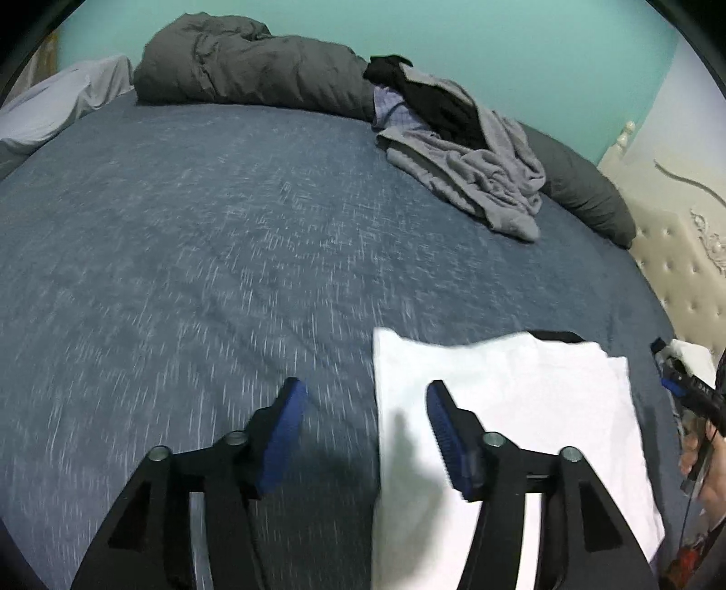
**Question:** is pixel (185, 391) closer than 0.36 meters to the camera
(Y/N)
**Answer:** Y

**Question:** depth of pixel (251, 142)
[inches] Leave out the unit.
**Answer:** 14.8

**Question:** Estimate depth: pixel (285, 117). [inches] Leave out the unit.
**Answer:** 18.9

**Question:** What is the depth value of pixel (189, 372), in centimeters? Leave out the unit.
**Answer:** 15.4

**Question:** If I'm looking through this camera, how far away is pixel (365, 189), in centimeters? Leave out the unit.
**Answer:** 37.1

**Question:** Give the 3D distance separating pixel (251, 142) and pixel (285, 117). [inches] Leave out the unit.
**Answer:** 6.8

